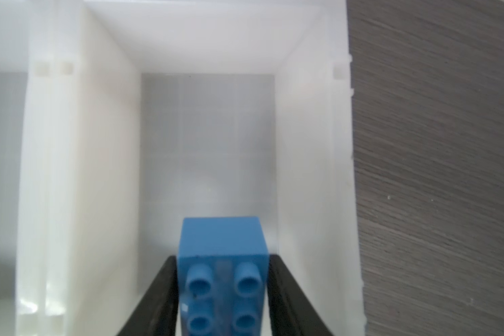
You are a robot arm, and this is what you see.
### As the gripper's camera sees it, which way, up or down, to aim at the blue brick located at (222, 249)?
up

